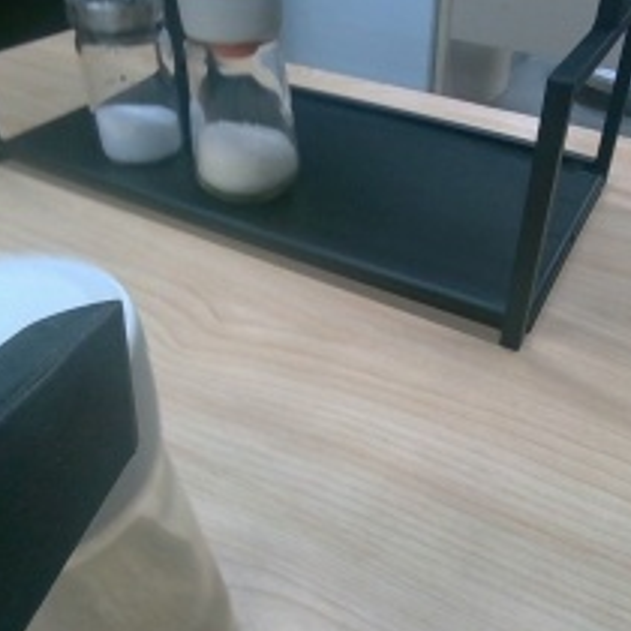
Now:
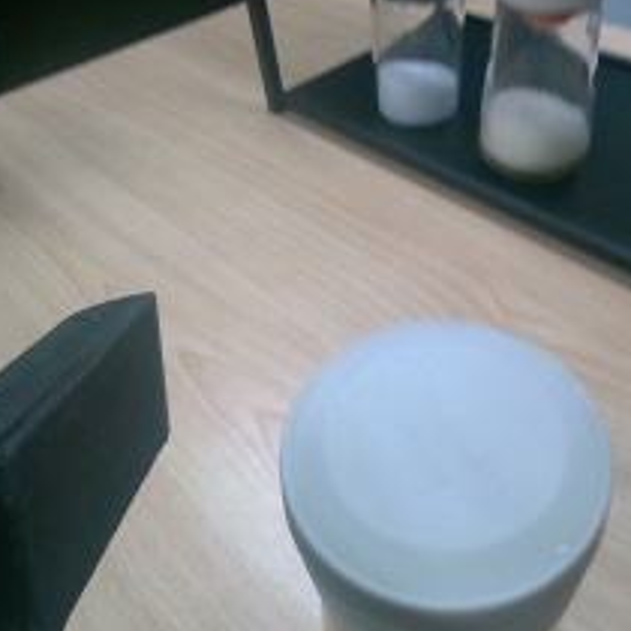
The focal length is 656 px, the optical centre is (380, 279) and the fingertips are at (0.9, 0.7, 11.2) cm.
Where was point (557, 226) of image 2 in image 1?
[271, 240]
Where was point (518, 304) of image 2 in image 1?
[231, 311]
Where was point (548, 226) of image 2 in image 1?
[263, 241]
